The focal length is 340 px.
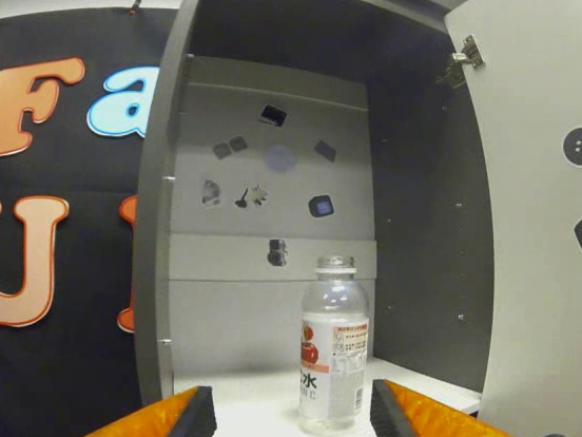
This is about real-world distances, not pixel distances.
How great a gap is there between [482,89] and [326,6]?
25.1 cm

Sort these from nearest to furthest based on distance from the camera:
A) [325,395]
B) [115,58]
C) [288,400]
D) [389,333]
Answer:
[325,395] < [288,400] < [389,333] < [115,58]

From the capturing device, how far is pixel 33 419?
45.1cm

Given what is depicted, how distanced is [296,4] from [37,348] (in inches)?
33.18

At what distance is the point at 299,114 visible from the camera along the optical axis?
61.5cm

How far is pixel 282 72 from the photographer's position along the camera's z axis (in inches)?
24.49

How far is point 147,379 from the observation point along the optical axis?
0.189 meters

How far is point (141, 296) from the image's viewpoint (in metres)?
0.199

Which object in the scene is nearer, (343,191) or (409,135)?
(409,135)

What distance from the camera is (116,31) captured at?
2.455 feet

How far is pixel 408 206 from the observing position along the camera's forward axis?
1.703 feet

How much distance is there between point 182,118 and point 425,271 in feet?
1.585

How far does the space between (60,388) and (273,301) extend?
52.1 cm

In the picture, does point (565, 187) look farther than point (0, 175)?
No

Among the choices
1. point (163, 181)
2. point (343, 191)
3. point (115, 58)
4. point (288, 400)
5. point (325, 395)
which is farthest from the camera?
point (115, 58)

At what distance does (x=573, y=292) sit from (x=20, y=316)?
2.891ft

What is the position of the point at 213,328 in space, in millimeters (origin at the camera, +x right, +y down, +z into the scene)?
(-117, 188, 473)

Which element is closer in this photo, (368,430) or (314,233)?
(368,430)

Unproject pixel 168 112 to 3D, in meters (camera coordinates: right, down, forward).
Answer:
(-0.090, -0.089, 0.225)

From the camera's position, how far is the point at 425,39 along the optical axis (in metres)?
0.447

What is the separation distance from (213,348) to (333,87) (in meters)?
0.608

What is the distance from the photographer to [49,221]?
564mm

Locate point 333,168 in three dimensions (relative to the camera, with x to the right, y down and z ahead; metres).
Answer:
(0.079, -0.106, 0.614)
